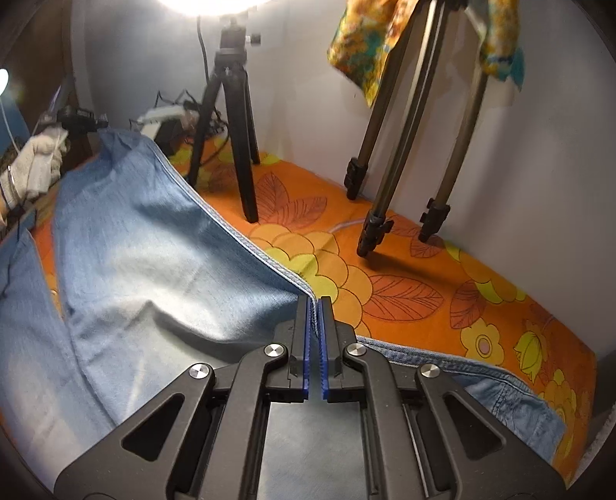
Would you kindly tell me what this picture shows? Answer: A robot-style gripper holds the edge of a blue denim garment over an orange flowered cloth, with tripods standing behind it and a gloved hand at the left.
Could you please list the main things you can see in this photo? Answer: Denim garment, floral cloth, tripods, gripper, gloved hand, lamp
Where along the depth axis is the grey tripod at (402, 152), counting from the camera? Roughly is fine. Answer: 15 cm or so.
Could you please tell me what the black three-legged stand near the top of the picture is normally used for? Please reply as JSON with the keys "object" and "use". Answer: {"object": "tripod", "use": "holding a camera, light or similar device steady"}
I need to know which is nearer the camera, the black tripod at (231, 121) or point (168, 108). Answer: The black tripod at (231, 121) is nearer the lens.
